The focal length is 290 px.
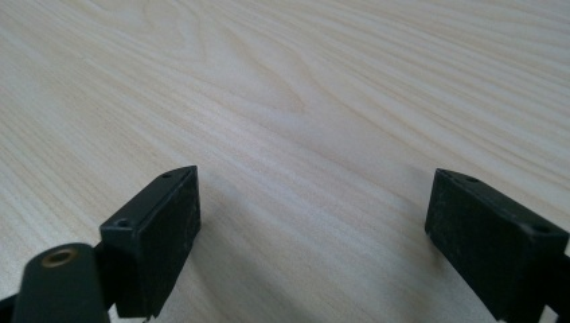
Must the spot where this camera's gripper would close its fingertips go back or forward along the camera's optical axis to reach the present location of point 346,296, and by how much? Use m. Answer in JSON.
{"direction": "back", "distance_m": 0.020}

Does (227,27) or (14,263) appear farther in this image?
(227,27)

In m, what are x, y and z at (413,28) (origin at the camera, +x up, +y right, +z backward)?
(0.070, 0.068, -0.153)

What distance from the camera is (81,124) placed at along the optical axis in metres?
0.12

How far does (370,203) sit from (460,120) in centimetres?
5.8

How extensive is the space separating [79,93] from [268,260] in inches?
4.55

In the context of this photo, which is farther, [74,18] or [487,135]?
[74,18]

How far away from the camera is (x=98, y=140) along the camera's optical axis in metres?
0.12

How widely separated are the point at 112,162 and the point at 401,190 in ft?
0.37

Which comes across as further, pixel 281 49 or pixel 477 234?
pixel 281 49

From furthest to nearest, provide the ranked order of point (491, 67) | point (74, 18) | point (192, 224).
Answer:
point (74, 18) → point (491, 67) → point (192, 224)

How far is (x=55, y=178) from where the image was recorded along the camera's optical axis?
11.3 centimetres

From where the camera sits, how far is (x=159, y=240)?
6.6cm

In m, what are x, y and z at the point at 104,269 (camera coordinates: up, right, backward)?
(-0.022, -0.037, -0.059)

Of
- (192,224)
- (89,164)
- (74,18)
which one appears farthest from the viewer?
(74,18)

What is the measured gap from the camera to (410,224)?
104mm

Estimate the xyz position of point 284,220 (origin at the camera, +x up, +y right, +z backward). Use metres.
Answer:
(-0.021, 0.000, -0.105)

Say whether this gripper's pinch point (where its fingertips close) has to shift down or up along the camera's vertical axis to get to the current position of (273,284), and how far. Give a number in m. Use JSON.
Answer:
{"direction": "down", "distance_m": 0.031}

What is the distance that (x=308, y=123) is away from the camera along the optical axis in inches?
4.92

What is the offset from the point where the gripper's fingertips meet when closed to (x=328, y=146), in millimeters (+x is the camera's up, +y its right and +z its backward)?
(15, 9, -7)

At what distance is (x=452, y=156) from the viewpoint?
11.7 cm

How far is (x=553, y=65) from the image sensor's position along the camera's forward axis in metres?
0.14

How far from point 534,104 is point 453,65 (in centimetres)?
3.8

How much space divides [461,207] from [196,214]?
80mm

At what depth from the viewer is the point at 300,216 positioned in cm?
10.5

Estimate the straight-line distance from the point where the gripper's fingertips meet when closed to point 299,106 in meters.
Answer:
0.04

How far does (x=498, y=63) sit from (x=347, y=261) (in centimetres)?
12.4
